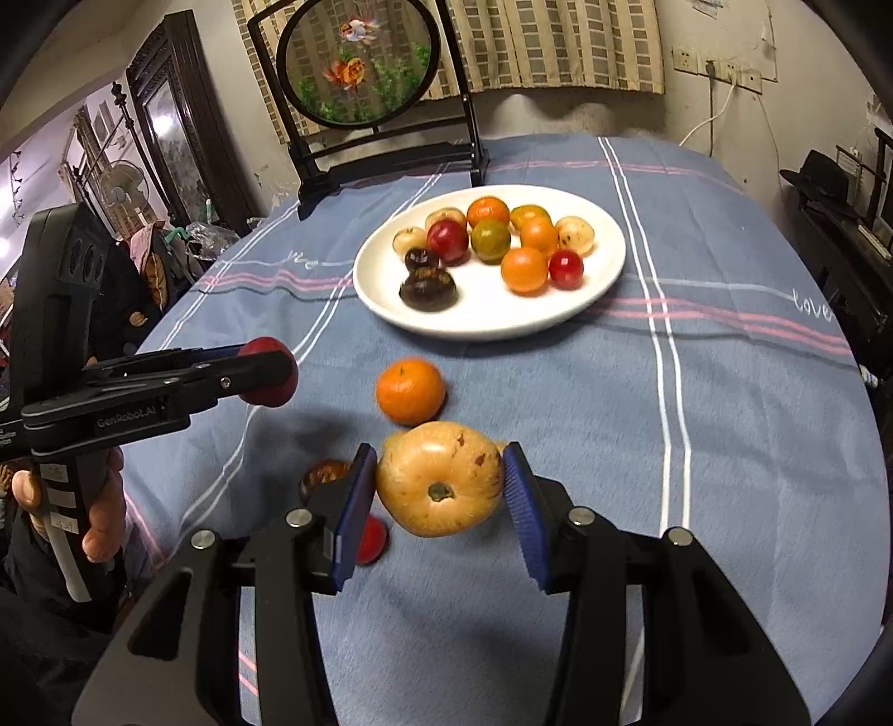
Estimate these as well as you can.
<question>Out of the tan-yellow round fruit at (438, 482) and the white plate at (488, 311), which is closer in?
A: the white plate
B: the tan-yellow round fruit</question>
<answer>B</answer>
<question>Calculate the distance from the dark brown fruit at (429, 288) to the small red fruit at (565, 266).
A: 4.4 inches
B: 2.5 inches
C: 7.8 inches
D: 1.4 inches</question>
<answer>A</answer>
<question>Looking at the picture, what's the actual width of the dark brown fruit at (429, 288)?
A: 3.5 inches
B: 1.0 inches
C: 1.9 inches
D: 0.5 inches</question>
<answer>C</answer>
